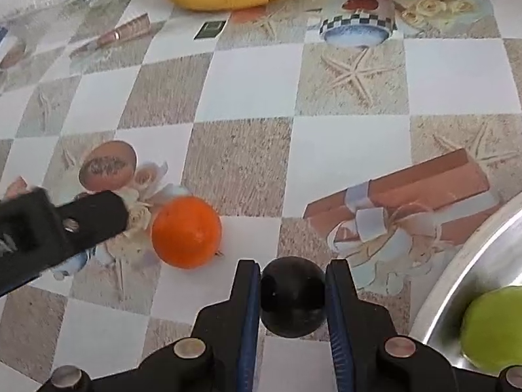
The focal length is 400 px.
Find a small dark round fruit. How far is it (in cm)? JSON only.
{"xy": [293, 305], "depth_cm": 11.9}
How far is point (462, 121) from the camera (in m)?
0.202
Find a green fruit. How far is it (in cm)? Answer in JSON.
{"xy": [521, 330], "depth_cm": 12.0}
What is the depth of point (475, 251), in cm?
14.0
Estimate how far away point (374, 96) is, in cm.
22.4
